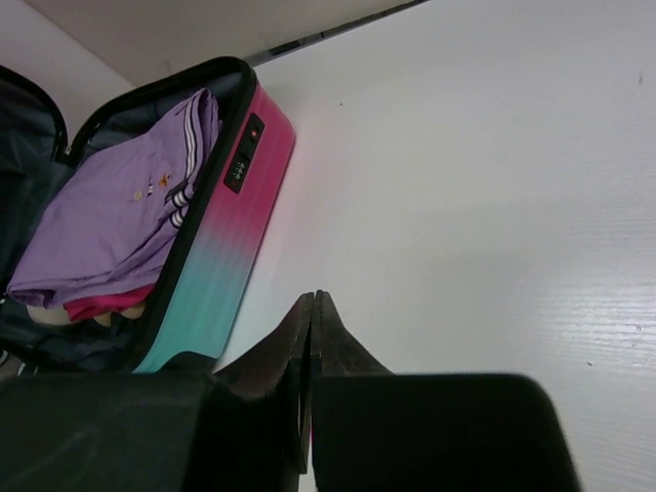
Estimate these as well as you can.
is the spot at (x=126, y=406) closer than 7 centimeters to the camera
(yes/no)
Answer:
Yes
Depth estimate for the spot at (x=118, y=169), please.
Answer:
57.2 centimeters
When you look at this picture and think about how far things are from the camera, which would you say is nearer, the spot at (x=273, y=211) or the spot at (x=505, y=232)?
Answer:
The spot at (x=505, y=232)
